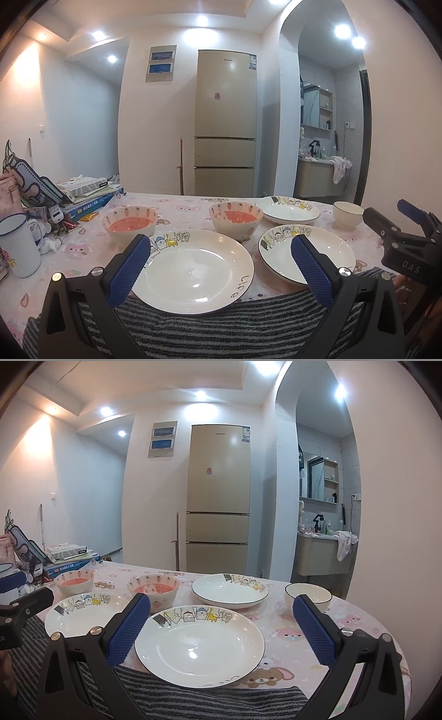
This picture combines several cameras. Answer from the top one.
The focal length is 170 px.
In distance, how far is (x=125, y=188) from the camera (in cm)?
181.0

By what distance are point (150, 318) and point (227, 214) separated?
31.4cm

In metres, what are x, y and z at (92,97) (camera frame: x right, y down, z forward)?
(-2.470, -1.720, 2.229)

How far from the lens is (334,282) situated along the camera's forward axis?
55 millimetres

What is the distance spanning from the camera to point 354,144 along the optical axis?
167.2cm

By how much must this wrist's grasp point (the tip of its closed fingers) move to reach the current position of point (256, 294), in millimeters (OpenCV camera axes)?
(53, 125, 79)

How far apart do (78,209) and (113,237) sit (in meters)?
0.25

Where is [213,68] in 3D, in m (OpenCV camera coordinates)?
(-0.064, -0.984, 1.173)

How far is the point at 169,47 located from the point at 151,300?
2245 mm

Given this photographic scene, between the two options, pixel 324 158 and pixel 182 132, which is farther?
pixel 324 158

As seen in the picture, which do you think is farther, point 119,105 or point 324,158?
point 324,158

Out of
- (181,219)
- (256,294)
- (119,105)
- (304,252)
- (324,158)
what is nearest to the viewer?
(304,252)

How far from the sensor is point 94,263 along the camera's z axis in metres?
0.23

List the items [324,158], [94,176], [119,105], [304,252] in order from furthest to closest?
[94,176] → [324,158] → [119,105] → [304,252]

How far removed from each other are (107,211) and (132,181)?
5.013 feet

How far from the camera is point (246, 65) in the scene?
3.916 feet

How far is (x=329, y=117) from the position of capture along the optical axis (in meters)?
1.91

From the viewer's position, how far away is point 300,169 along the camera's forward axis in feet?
5.42

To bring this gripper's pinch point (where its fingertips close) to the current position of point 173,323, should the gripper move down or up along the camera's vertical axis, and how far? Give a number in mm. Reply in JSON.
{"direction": "down", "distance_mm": 103}

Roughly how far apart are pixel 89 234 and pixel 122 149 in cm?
169.7

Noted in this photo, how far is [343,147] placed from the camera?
187.7 centimetres

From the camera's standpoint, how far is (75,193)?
400 millimetres

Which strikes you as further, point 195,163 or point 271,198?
point 195,163

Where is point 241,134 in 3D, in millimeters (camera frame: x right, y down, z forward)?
(174, -427, 1356)

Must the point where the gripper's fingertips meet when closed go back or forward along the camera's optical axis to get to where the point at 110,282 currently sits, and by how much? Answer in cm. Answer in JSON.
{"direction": "back", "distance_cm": 7.4}

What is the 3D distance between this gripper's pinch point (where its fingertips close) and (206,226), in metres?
0.30

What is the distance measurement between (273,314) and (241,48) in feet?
7.64
